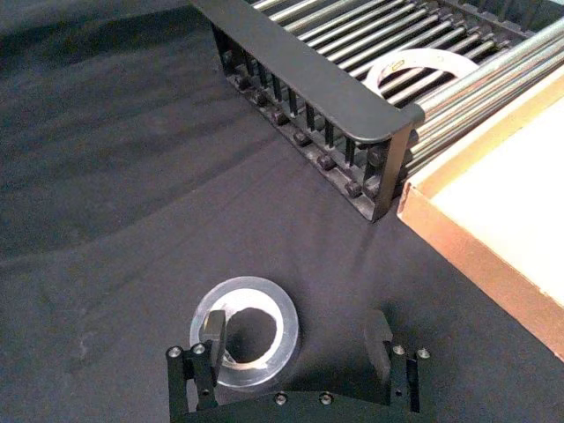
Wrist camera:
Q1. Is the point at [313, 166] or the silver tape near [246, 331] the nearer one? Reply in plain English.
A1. Comparing how far the point at [313, 166] and the silver tape near [246, 331] are from the camera, the nearer is the silver tape near [246, 331].

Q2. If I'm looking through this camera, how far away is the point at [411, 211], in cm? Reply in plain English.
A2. Measured from the camera, the point at [411, 211] is 22.3 centimetres away.

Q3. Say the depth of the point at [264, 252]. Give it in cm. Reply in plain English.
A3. The distance from the camera to the point at [264, 252] is 23.7 centimetres.

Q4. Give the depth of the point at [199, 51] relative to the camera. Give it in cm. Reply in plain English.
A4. The point at [199, 51] is at a depth of 38.4 centimetres.

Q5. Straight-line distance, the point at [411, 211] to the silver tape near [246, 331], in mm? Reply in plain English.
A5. The actual distance between the point at [411, 211] and the silver tape near [246, 331] is close to 128 millimetres.

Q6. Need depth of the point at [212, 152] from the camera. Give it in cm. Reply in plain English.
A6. The estimated depth of the point at [212, 152] from the camera is 29.6 centimetres.

